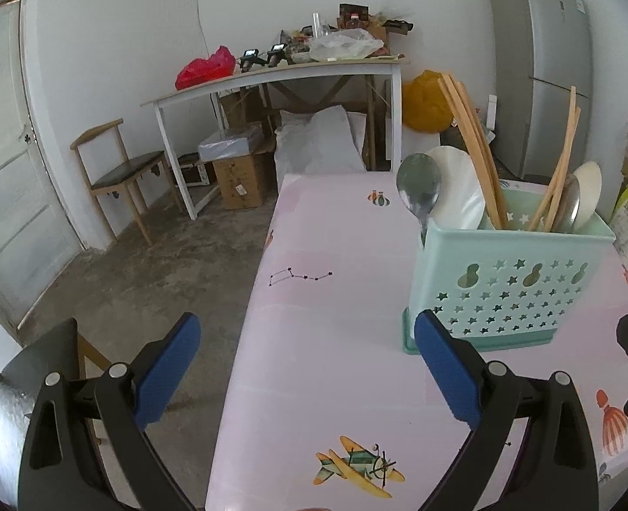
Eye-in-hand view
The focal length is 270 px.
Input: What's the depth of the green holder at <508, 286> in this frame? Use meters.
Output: 0.163
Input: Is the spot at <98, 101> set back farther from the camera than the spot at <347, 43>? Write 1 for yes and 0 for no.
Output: 1
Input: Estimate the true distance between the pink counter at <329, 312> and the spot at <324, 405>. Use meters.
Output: 0.104
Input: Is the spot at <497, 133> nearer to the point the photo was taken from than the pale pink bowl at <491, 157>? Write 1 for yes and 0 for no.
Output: Not visible.
